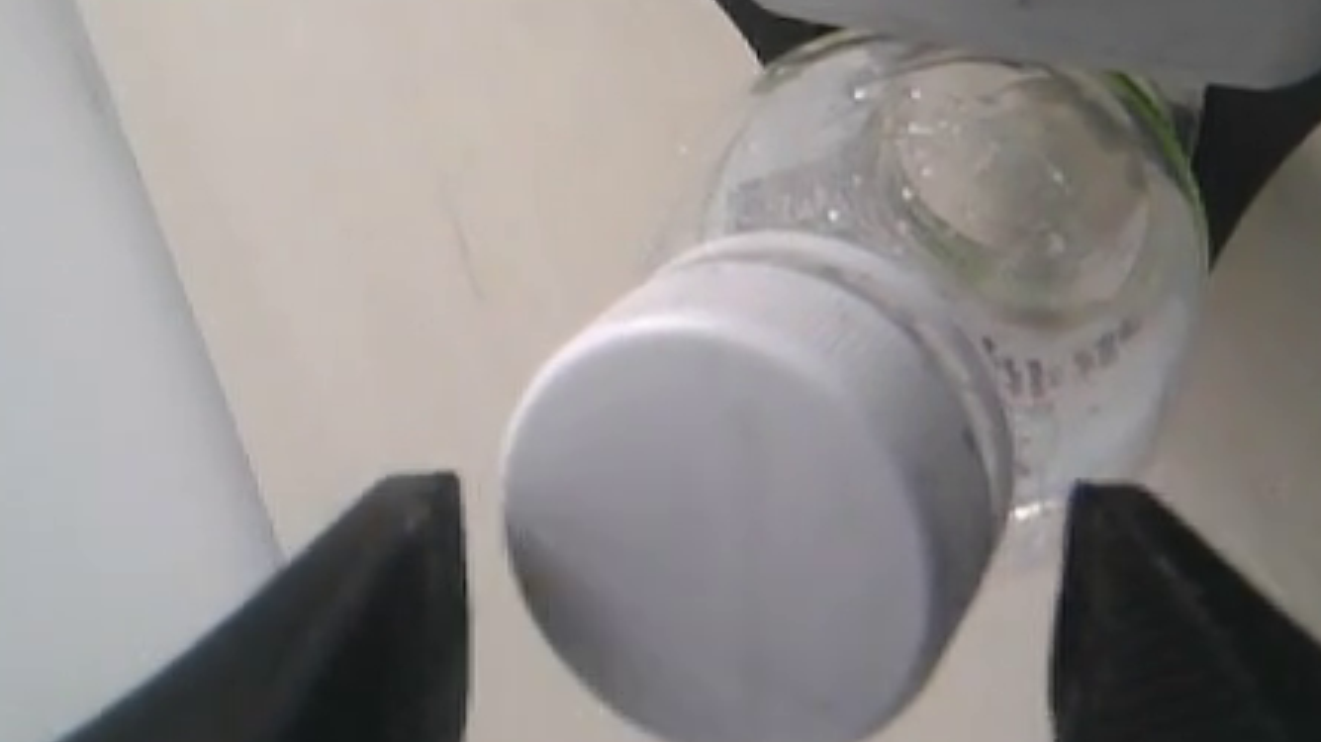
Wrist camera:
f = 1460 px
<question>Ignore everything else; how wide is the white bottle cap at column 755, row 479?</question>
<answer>1.6 in</answer>
